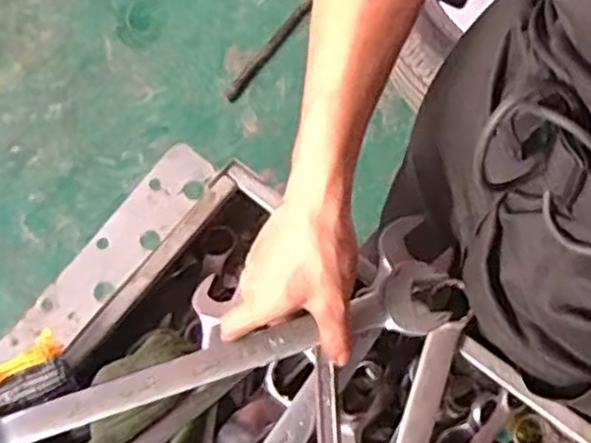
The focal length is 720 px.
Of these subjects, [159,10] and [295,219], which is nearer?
[295,219]

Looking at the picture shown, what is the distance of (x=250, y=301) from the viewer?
0.460 meters

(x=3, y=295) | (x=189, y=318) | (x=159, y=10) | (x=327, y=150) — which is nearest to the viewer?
(x=327, y=150)

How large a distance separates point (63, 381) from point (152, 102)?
1060 millimetres

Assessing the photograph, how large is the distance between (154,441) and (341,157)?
9.00 inches

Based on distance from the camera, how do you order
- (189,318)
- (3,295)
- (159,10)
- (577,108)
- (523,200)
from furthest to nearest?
(159,10) → (3,295) → (189,318) → (523,200) → (577,108)

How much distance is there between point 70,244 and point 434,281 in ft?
3.456

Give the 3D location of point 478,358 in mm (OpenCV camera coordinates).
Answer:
(127, 95, 485)

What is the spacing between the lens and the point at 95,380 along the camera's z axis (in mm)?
496

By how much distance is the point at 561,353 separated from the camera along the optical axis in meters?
0.388

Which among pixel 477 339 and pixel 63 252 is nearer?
pixel 477 339

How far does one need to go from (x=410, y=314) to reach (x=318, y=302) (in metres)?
0.077

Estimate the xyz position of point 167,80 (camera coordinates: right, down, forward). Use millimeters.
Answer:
(-258, -287, 1532)

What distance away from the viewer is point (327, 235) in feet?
1.392

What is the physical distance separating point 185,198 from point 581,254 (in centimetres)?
35.4

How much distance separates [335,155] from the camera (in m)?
0.409

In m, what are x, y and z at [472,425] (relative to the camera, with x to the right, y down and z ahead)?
(0.126, 0.146, 0.495)

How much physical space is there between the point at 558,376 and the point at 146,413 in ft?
0.873

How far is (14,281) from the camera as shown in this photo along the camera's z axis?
4.619 feet

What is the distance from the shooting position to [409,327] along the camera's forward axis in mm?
482

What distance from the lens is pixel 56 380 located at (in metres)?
0.508

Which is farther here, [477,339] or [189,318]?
[189,318]

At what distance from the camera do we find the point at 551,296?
0.359 m
